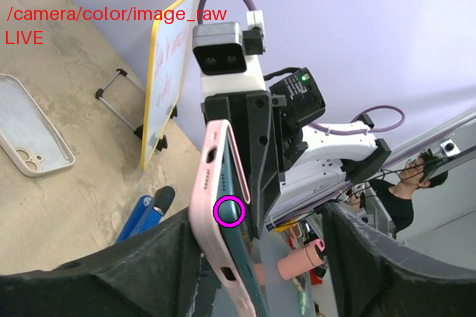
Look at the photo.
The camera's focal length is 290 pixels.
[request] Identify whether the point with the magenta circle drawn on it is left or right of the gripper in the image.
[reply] Left.
